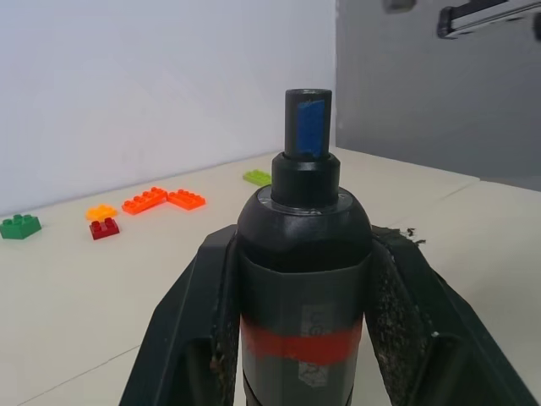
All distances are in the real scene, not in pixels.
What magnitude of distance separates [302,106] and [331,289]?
4.0 cm

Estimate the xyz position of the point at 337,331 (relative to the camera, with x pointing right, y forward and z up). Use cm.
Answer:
(1.6, 8.0, -3.0)

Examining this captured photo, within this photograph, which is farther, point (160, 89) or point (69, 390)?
point (160, 89)

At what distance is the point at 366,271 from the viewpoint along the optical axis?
7.9 centimetres

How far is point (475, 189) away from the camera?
50.5 centimetres

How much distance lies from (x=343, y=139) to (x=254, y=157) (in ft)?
0.858

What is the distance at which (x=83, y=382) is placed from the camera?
22.0 centimetres

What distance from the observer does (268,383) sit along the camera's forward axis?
8.6cm

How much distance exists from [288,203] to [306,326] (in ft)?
0.094

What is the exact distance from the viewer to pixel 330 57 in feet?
2.576

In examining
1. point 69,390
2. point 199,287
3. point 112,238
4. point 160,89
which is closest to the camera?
point 199,287

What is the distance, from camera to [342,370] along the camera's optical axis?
8.6cm

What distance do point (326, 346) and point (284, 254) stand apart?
27 millimetres

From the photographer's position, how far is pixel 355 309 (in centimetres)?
8.0

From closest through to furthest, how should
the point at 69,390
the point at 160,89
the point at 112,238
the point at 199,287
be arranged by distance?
the point at 199,287, the point at 69,390, the point at 112,238, the point at 160,89

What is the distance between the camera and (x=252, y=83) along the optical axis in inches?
26.88

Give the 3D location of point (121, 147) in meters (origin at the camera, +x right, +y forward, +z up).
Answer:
(-0.254, 0.568, 0.099)

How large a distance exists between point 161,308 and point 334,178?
0.150 feet

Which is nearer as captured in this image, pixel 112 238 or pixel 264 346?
pixel 264 346

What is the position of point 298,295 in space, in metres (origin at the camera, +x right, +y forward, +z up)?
(0.006, 0.074, -0.020)

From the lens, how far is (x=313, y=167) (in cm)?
7.3

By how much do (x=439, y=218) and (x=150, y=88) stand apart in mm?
499

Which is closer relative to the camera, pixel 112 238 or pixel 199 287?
pixel 199 287
